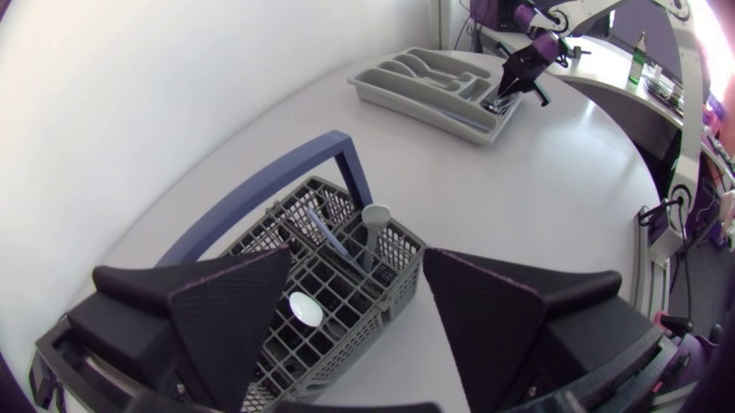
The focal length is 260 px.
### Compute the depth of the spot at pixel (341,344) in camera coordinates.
0.164 metres.

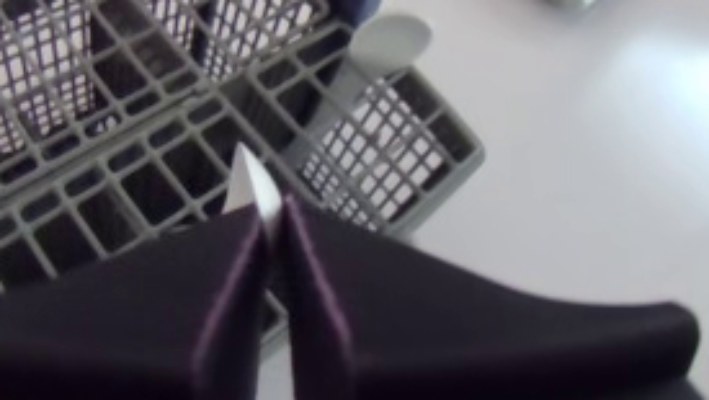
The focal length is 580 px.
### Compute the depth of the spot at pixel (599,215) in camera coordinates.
0.373 metres.

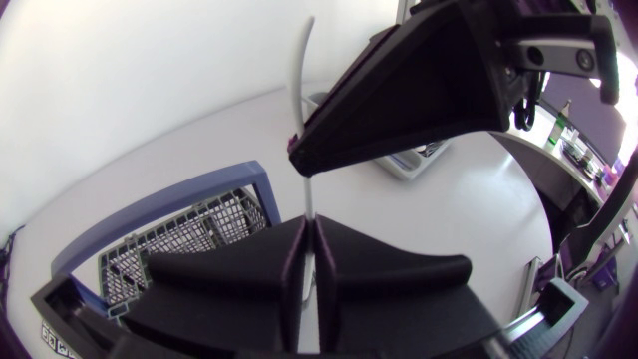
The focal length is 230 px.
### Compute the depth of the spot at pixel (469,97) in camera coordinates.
0.062 metres.

